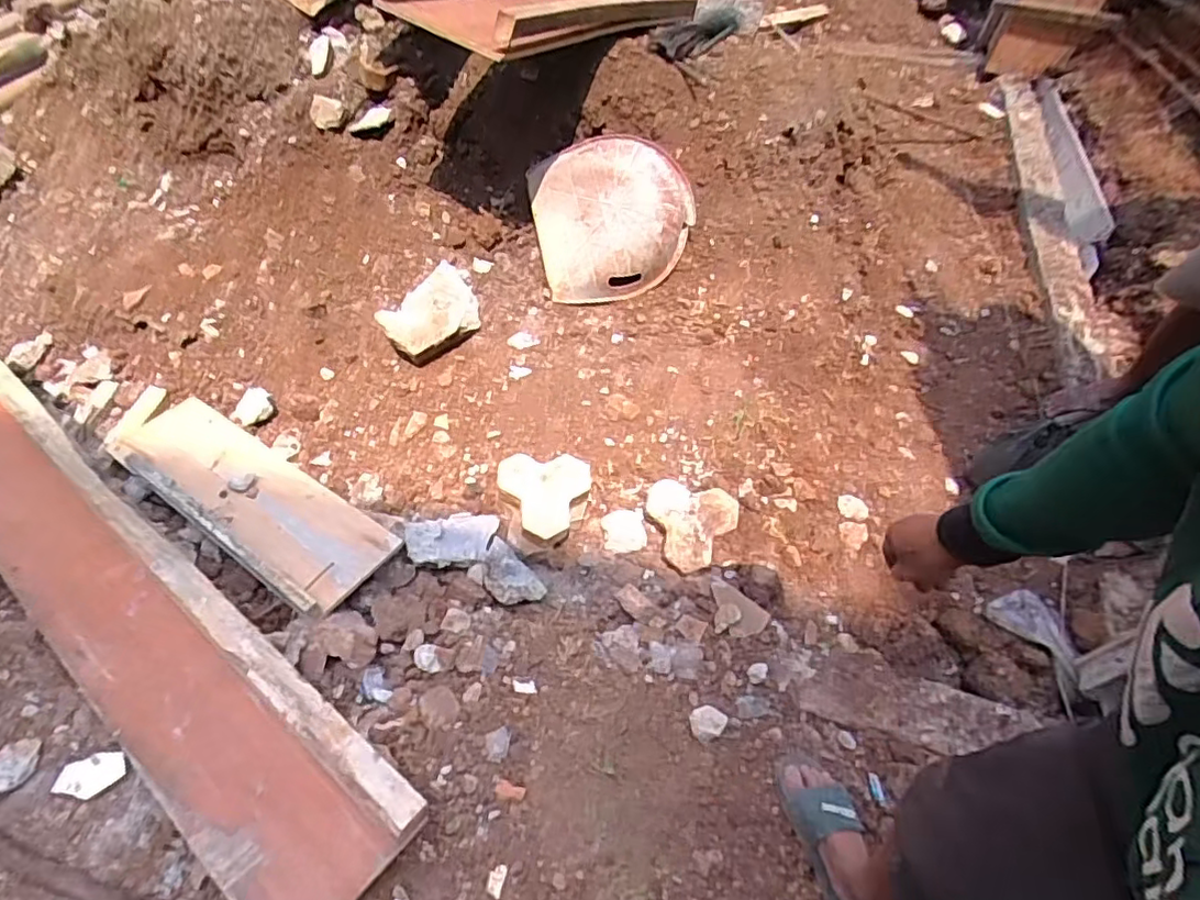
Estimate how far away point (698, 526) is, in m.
1.401
